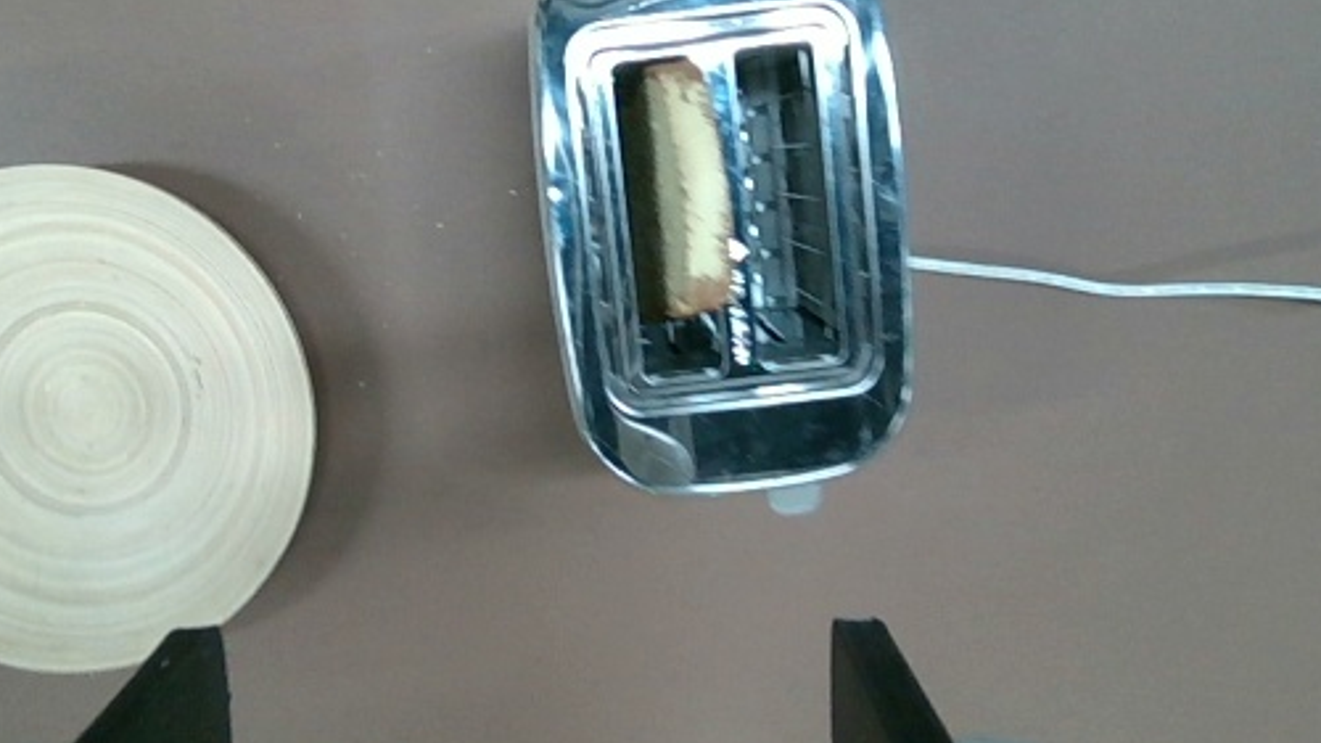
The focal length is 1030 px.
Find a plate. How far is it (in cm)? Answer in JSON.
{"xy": [59, 408], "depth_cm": 62.5}
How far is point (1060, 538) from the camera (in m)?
0.63
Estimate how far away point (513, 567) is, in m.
0.64
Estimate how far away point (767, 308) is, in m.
0.47
